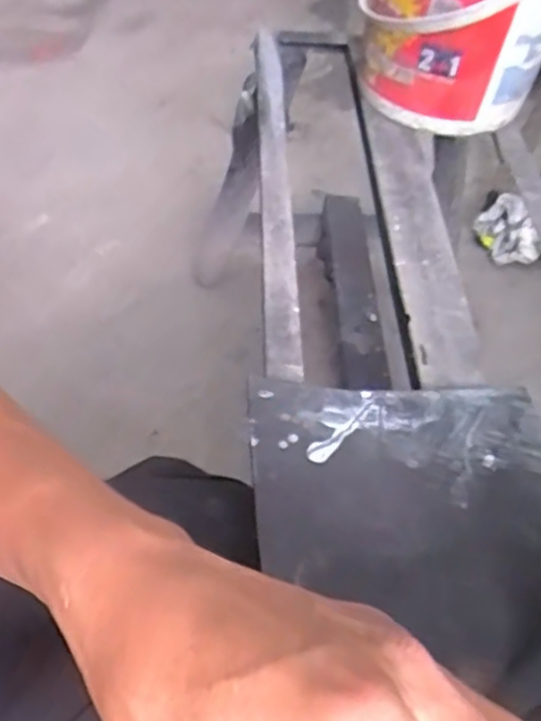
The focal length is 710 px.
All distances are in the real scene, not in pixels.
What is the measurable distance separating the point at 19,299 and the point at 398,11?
724 millimetres

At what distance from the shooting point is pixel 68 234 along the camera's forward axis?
121.4cm

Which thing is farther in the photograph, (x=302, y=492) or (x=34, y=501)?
(x=302, y=492)

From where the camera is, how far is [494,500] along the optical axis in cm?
42.8

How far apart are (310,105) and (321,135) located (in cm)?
9.9

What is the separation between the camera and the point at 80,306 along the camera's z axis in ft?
3.531

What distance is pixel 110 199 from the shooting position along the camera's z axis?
131.2cm

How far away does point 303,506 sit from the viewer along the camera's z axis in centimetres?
41.1

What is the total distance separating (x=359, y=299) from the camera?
33.09 inches

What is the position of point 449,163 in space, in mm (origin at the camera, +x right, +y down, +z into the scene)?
(233, -257, 925)

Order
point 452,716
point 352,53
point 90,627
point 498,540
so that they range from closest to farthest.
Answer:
point 452,716 → point 90,627 → point 498,540 → point 352,53

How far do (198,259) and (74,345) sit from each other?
227mm

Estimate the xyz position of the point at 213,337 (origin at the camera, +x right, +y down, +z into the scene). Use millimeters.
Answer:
(-82, -34, 1004)

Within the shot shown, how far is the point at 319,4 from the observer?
177.0cm

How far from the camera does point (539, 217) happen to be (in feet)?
2.032

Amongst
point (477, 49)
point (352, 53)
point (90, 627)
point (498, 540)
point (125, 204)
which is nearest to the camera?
point (90, 627)

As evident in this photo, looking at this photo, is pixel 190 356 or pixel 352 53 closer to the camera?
pixel 352 53

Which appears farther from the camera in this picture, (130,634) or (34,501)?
(34,501)

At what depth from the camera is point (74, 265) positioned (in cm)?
113.6

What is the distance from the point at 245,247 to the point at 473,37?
49.7cm

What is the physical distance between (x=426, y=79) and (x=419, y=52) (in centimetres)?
2.6

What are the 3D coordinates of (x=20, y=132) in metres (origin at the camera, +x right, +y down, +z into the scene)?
(-0.535, -0.488, 1.488)

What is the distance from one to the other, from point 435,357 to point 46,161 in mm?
1164
